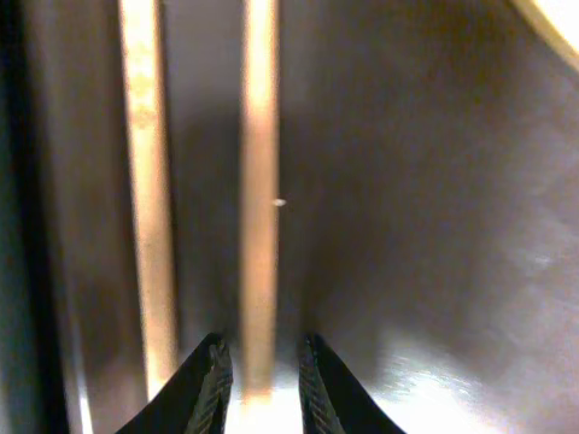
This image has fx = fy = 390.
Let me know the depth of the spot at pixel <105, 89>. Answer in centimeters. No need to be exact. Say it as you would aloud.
eight centimetres

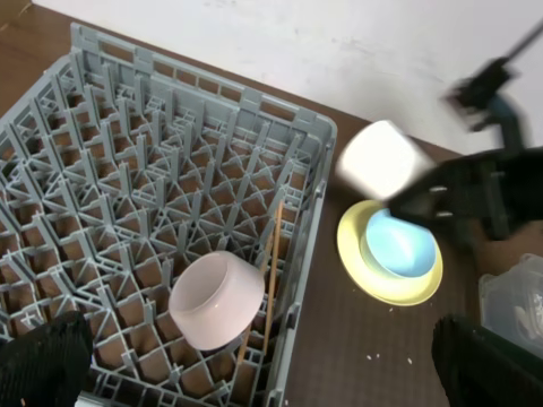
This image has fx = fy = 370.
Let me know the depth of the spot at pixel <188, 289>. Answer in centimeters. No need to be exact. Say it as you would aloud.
forty-two centimetres

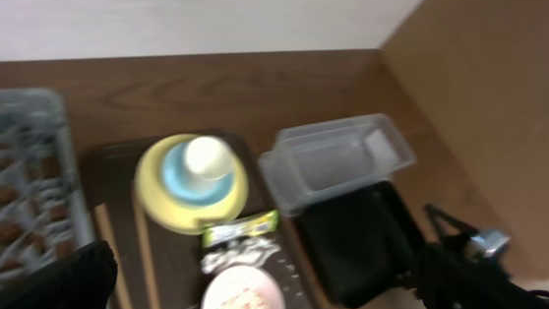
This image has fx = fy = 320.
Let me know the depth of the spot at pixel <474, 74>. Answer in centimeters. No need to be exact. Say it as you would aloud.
eighty-eight centimetres

